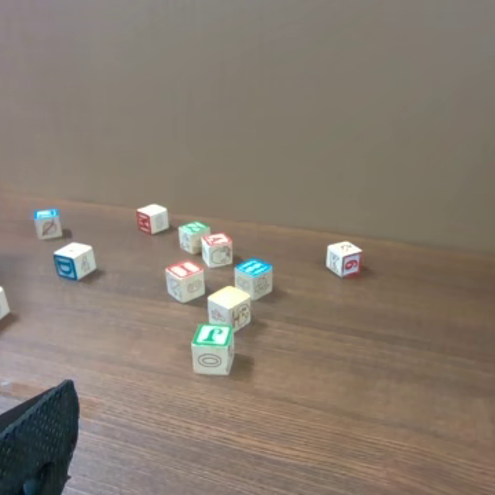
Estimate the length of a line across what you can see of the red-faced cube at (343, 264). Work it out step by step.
Physical size: about 4.0 cm
Edges: (343, 242), (343, 277)
Size in the image = 277 - 242 = 35 px
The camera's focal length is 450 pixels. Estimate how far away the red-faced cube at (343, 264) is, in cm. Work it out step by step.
Distance from the camera = focal length * physical size / size in the image = 450 * 4.0 / 35 = 51.4 cm
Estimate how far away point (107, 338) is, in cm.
40.3
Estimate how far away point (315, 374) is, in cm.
37.1
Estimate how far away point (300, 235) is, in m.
0.63
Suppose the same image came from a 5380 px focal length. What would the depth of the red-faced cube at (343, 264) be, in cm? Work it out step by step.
Distance from the camera = focal length * physical size / size in the image = 5380 * 4.0 / 35 = 614.9 cm
